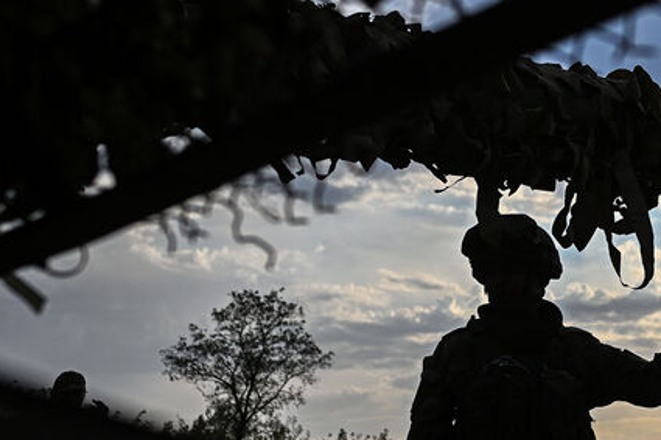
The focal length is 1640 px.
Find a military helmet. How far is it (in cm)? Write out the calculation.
Position in the image: (512, 246)
Edges: (462, 237), (557, 254)
Size in pixels = sqrt((557 - 462)^2 + (254 - 237)^2) = 97 px
Real size: about 26.5 cm
Depth = focal length * real size / size in pixels = 1640 * 26.5 / 97 = 448.0 cm
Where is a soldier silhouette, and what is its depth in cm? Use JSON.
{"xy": [535, 358], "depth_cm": 449.8}
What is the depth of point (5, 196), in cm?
196.5
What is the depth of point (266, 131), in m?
1.847
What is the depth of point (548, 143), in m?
3.778
